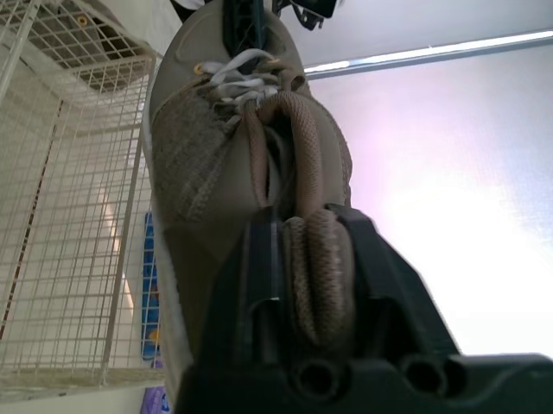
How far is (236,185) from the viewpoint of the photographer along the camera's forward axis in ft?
0.341

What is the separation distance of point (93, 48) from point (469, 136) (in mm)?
846

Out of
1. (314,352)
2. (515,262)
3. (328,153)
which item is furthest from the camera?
(515,262)

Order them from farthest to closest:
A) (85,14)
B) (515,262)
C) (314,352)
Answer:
(515,262)
(85,14)
(314,352)

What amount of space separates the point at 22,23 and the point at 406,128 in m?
0.852

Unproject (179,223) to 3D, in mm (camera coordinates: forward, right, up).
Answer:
(107, -31, -6)

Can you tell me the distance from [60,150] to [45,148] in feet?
0.066

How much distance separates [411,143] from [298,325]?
2.975 feet

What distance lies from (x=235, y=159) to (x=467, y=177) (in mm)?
854

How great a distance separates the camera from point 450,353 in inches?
2.28

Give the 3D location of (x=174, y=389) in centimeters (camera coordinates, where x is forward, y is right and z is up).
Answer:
(10.5, -3.2, -5.9)

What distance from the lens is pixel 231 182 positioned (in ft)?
0.347

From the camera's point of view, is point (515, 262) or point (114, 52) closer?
point (114, 52)

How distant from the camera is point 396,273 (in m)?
0.067

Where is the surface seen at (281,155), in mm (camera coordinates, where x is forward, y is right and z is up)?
(106, 1, 15)

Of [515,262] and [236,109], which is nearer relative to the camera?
[236,109]

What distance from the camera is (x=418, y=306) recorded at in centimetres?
6.2

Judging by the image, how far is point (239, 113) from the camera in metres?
0.129

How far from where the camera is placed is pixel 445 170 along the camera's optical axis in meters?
0.837

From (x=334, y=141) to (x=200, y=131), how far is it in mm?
51

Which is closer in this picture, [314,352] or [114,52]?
[314,352]

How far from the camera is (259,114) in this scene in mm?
115

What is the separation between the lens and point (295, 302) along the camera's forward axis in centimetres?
6.9
